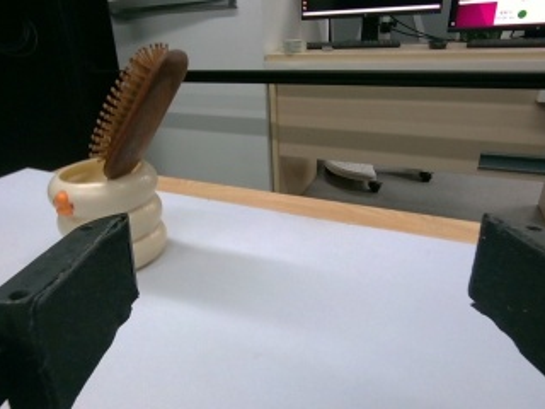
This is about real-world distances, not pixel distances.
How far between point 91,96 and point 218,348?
60.57 inches

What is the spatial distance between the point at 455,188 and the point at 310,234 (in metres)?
1.859

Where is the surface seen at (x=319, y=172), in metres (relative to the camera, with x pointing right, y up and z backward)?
(0.284, 0.191, -2.255)

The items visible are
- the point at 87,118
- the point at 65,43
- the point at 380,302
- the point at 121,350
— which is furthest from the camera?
the point at 87,118

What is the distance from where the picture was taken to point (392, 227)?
0.476 m

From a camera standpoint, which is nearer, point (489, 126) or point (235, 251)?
point (235, 251)

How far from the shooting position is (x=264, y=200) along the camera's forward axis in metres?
0.566

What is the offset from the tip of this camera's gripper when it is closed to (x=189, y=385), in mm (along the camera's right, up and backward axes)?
(-64, -117, -138)

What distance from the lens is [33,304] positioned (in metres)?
0.059

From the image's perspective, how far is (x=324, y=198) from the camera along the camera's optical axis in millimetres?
1957

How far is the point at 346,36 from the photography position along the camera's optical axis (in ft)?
6.776

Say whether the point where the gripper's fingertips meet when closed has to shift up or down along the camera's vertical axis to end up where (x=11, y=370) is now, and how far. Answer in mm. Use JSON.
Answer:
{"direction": "down", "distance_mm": 21}

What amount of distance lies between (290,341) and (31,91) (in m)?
1.629

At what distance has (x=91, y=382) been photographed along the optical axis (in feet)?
0.835

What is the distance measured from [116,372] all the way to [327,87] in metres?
1.328

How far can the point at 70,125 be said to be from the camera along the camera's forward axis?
1591 mm

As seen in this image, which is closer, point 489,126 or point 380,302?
point 380,302

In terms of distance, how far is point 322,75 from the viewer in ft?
3.599

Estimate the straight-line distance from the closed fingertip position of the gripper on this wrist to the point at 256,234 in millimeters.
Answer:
321

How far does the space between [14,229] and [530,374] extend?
1.819ft

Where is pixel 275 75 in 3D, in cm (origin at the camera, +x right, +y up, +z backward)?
(0.8, 40.1, -115.2)

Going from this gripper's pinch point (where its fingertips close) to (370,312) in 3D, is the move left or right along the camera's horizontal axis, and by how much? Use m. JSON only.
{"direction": "right", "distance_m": 0.074}

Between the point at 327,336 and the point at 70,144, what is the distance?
1690 mm

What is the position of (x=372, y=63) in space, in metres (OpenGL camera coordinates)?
(0.347, 0.490, -1.289)

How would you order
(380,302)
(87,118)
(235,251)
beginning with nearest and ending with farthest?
1. (380,302)
2. (235,251)
3. (87,118)

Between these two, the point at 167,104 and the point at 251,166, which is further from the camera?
the point at 251,166

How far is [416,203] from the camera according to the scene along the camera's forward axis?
6.146 feet
